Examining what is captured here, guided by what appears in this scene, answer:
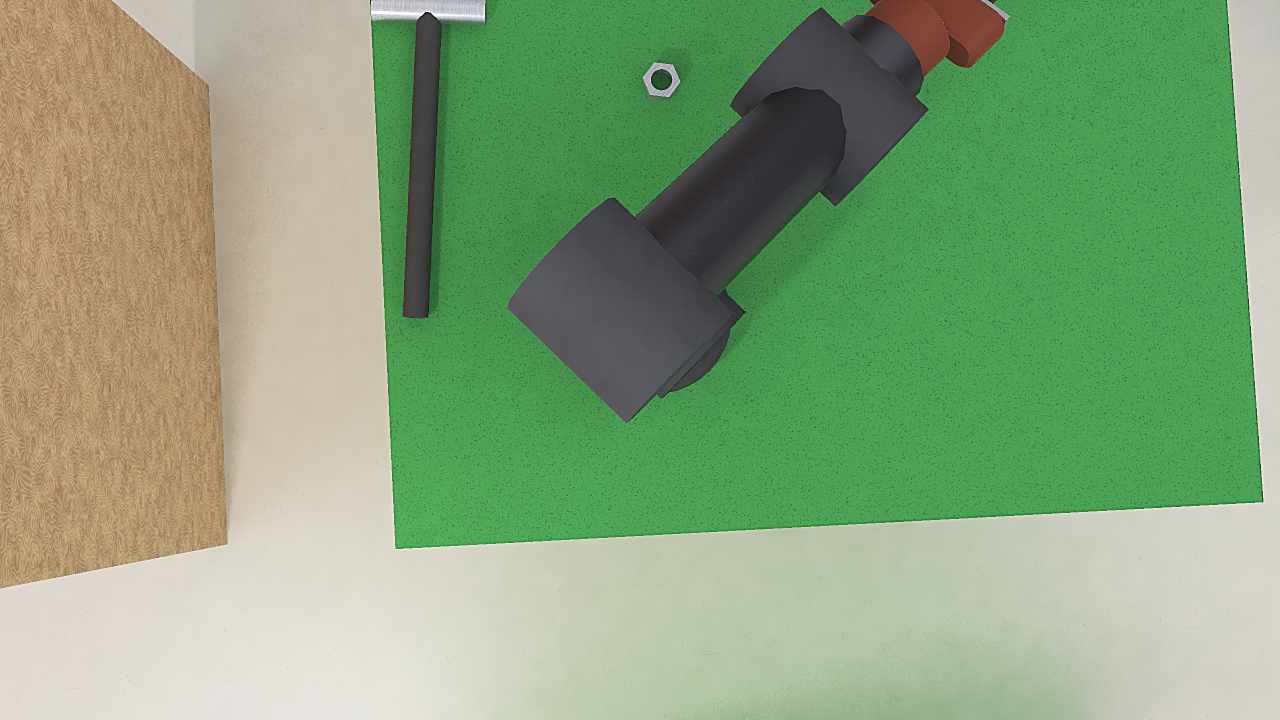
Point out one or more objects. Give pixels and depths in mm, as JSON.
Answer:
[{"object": "nut", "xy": [661, 69], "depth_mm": 1783}]

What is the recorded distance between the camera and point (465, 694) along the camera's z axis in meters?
2.503

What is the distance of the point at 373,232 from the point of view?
2.539m

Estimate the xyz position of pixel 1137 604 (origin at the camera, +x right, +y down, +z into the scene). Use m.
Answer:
(0.679, 0.334, 2.510)

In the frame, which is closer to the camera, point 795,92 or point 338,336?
point 795,92

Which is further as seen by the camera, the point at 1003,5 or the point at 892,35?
the point at 1003,5

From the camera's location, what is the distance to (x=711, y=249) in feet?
4.350

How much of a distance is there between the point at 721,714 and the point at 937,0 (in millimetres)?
1254

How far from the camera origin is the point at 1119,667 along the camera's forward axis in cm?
250.5

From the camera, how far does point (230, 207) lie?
100.03 inches

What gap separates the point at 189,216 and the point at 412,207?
2.399ft

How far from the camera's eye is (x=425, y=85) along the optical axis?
1.772 m

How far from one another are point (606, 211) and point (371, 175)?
1.316 metres

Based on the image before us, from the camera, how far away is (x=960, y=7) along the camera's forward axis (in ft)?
5.013

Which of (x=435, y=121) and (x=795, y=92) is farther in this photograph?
(x=435, y=121)

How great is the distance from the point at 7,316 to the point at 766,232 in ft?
2.423

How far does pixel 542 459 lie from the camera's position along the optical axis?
1.777 m

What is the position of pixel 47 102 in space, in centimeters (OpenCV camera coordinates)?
(-58.9, -25.6, 182.9)
